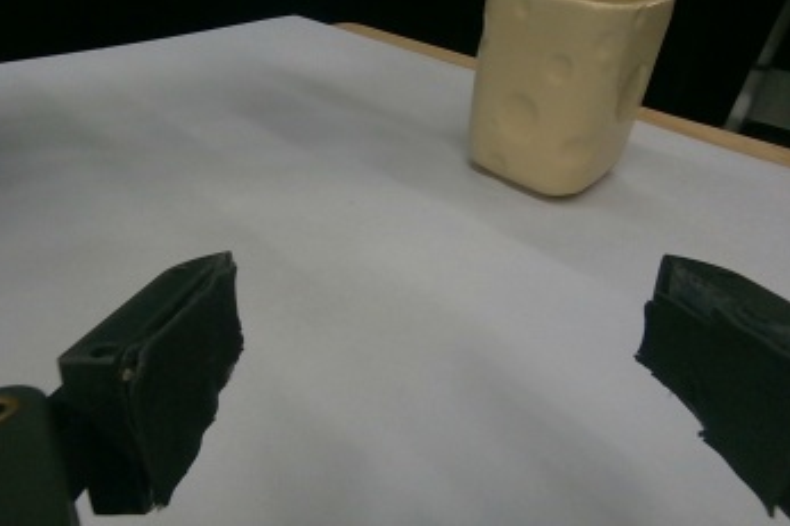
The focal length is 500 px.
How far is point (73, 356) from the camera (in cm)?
6.1
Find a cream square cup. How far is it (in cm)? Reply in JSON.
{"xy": [574, 30], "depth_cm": 24.3}
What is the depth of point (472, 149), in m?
0.32
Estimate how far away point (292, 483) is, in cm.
15.8
